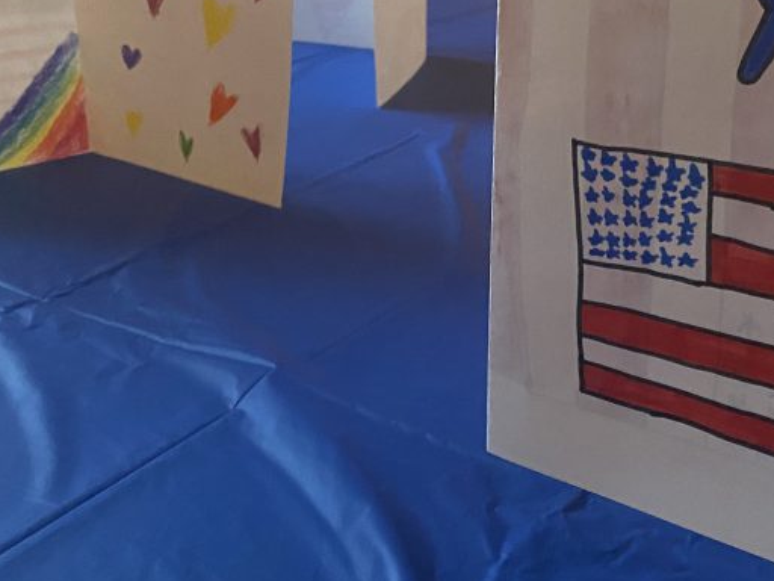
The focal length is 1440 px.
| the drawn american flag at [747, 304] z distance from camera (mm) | 393 |
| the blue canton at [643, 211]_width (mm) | 35 |
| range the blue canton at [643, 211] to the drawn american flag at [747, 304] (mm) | 38 |
